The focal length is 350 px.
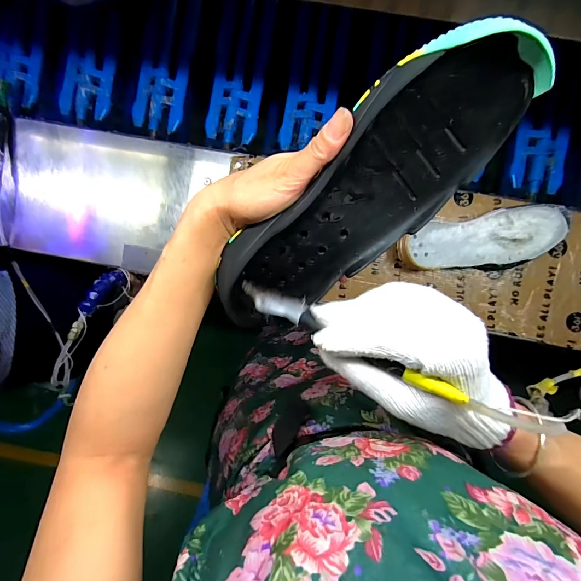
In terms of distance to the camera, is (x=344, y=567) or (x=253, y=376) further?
(x=253, y=376)

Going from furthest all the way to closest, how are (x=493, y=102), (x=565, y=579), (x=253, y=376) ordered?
(x=253, y=376) → (x=493, y=102) → (x=565, y=579)

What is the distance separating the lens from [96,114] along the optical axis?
659 millimetres

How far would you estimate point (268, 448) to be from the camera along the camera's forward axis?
365 millimetres

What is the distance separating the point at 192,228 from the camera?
0.849ft

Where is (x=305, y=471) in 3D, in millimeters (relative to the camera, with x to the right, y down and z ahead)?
(9, 114, 222)

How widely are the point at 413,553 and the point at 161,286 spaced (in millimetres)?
225

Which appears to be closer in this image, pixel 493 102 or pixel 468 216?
pixel 493 102

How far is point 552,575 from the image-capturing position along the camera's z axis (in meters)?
0.159

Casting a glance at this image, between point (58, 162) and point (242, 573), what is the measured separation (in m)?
0.709

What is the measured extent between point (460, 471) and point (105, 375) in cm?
25.5

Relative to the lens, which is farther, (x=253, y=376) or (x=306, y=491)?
(x=253, y=376)

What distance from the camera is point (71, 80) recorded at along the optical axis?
2.165 feet

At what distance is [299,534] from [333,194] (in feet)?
0.683

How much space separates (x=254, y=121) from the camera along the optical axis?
65.9 cm

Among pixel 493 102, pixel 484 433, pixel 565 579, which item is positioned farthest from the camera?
pixel 484 433

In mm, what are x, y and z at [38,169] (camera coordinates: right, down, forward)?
(-456, -218, 638)

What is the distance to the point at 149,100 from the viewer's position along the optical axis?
2.145ft

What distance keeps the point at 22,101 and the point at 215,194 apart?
25.59 inches

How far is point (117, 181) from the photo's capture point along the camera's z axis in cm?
63.7

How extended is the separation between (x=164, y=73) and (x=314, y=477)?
2.375ft

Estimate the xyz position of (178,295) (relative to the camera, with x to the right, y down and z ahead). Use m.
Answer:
(-0.086, 0.004, 0.271)

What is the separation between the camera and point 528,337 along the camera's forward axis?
62.6cm
